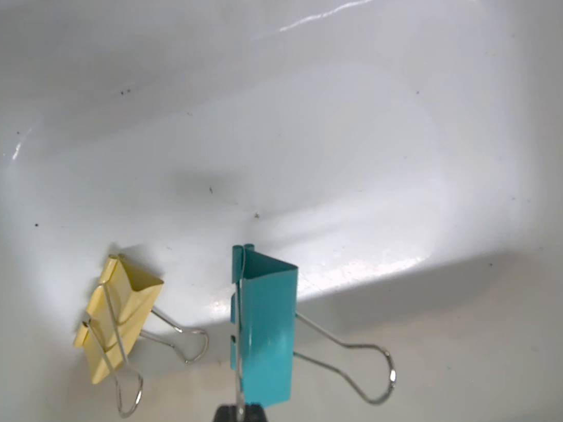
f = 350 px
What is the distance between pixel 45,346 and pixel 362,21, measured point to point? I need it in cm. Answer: 18.6 cm.
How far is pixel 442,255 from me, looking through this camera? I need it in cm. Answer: 15.8 cm.
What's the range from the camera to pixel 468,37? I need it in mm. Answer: 136 mm.
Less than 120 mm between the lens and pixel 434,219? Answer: No.
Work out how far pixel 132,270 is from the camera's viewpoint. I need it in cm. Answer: 14.8 cm.
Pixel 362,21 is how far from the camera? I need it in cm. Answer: 13.3 cm.
